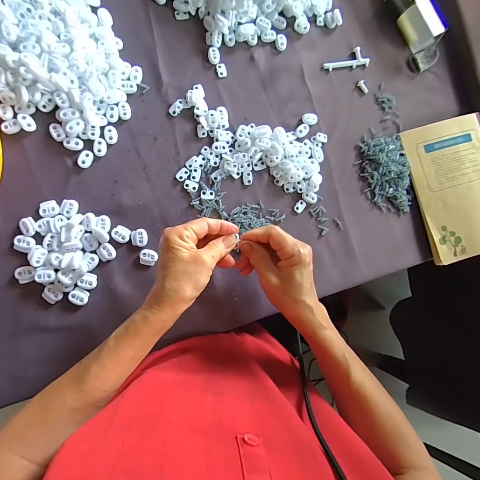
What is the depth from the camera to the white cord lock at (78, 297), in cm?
32.8
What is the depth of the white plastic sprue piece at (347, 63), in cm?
40.8
